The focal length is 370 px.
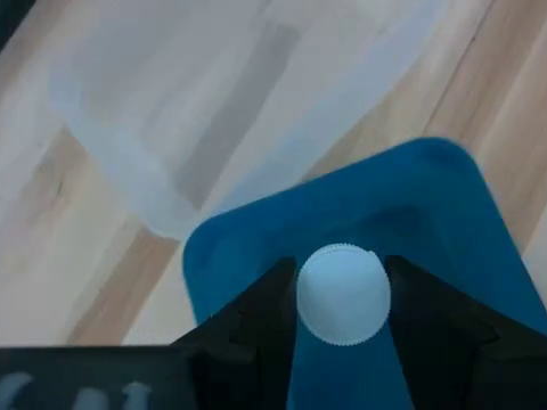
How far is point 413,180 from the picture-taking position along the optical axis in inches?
6.92

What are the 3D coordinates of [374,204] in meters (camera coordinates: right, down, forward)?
(0.054, 0.000, 0.193)

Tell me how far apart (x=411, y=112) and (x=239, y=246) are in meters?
0.131

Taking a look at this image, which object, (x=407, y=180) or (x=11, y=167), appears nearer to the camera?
(x=407, y=180)

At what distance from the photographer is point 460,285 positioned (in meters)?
0.185

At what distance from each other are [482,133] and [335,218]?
0.098 metres

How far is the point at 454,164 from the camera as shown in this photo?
0.477ft

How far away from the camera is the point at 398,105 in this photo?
21.9 centimetres

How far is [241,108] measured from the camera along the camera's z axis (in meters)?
0.247

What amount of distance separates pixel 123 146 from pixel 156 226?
0.065 meters

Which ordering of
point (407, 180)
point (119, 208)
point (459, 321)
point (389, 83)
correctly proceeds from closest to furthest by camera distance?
point (459, 321), point (407, 180), point (389, 83), point (119, 208)

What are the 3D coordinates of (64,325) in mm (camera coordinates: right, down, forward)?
(-132, 76, 244)

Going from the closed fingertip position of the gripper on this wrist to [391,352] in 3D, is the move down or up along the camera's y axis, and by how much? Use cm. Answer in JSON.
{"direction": "down", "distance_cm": 5.7}

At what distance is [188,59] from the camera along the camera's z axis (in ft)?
0.879

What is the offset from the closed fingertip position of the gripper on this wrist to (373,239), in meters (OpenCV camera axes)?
(0.036, -0.001, 0.095)

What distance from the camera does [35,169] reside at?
0.919 ft

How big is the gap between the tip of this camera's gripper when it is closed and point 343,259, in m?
0.014

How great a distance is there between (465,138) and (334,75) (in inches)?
3.52

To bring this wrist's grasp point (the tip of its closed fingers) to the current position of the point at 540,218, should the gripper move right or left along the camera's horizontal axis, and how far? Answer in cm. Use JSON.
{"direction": "right", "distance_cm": 12.2}

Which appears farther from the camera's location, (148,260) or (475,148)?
(148,260)

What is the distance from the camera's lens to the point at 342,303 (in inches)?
3.71

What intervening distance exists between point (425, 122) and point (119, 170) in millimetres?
202

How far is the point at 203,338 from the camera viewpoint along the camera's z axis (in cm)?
6.2

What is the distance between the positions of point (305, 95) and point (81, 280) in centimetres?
18.8

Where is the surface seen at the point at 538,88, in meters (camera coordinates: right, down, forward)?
(0.152, -0.067, 0.198)

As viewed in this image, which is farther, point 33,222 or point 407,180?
point 33,222

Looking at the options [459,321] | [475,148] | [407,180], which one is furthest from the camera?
[475,148]
